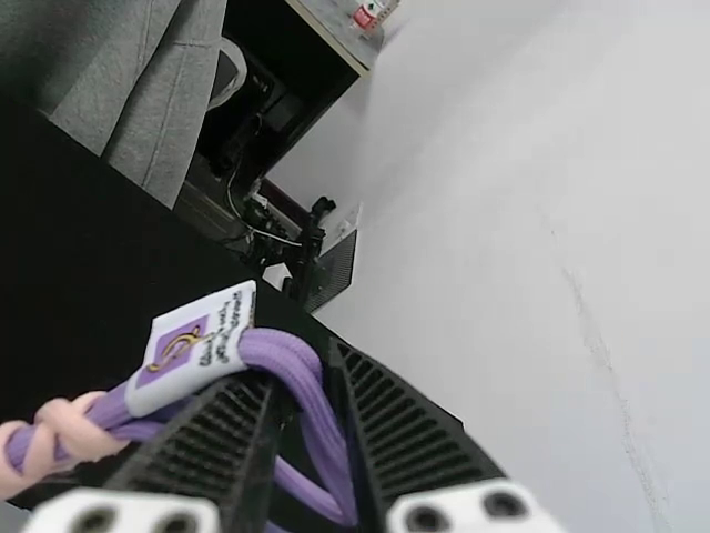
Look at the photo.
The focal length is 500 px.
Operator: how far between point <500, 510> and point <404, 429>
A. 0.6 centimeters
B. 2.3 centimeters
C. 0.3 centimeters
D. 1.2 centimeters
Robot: B
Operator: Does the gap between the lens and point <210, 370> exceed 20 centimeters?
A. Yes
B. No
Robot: B
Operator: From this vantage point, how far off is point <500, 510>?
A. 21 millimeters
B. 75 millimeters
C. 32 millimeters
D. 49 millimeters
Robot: B
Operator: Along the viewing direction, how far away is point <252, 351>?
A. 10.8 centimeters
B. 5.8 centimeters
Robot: A
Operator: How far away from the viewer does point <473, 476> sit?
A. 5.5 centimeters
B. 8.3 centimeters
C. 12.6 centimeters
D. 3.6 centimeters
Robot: B
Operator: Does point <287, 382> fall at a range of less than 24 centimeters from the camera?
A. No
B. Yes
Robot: B
